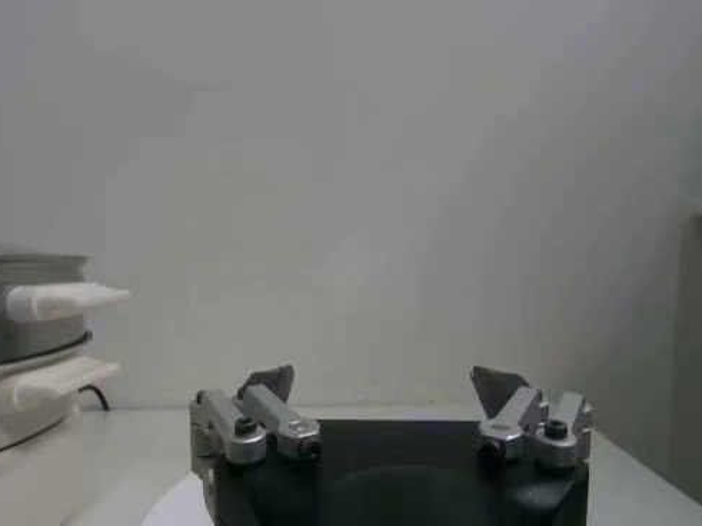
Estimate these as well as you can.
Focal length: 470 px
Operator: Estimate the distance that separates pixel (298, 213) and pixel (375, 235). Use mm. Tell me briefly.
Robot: ~116 mm
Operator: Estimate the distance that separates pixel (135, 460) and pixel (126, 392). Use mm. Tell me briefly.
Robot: ~197 mm
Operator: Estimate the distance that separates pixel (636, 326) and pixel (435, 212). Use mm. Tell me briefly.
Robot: ~351 mm
